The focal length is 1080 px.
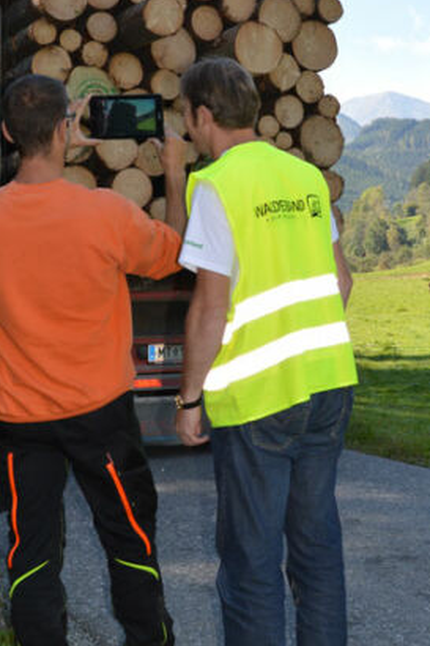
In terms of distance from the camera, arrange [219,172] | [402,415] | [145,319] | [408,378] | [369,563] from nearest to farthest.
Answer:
[219,172]
[369,563]
[145,319]
[402,415]
[408,378]

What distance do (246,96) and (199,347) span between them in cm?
76

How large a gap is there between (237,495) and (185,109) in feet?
3.82

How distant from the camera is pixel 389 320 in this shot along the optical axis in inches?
1587

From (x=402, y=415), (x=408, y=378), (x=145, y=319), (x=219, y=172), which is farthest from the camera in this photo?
(x=408, y=378)

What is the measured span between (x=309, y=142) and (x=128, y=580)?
18.7 ft

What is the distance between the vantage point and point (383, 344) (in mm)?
28453

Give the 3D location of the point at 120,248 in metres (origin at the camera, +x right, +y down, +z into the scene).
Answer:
(-0.29, -0.23, 3.31)

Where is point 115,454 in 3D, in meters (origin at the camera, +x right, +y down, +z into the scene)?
(-0.30, 0.39, 3.42)

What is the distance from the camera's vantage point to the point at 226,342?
3.15 meters

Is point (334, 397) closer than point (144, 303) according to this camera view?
Yes

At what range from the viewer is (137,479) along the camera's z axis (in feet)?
11.3

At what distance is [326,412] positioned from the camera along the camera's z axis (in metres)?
3.24

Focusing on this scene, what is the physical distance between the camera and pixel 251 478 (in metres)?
3.15

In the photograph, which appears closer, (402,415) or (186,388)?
(186,388)

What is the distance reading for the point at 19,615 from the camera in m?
3.45

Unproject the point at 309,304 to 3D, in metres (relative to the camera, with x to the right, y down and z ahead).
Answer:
(0.28, -0.05, 3.20)

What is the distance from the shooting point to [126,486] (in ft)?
11.2

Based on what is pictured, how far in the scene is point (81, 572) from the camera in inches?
212

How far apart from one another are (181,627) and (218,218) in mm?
2141

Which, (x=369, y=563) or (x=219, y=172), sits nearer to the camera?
(x=219, y=172)

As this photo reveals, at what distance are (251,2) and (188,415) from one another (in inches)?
217

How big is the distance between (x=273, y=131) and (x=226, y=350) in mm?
5603
